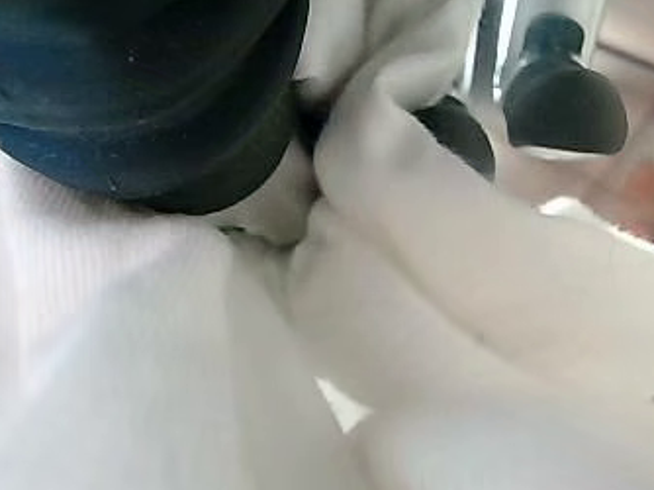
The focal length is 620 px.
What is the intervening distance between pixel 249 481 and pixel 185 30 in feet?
0.160

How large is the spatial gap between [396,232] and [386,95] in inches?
0.79

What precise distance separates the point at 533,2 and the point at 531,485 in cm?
10.7

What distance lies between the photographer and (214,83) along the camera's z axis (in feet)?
0.219

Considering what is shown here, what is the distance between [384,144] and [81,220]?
4.1 centimetres

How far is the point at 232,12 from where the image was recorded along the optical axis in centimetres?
6.2

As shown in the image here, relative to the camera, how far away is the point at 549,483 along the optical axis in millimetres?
70

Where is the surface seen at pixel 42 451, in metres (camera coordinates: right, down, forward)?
(-0.032, 0.023, 0.070)

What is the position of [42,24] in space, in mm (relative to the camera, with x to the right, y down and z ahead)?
(-25, -20, 55)

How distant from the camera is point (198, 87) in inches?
2.58

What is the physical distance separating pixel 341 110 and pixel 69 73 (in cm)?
3.7

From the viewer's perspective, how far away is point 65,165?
74 mm

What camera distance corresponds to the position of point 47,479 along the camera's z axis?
0.224ft

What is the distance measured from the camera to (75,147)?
2.86 inches

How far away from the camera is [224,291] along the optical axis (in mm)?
80

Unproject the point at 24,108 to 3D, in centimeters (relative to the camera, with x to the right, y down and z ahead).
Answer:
(-3.2, -1.4, 6.5)

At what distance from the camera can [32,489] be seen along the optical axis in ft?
0.224
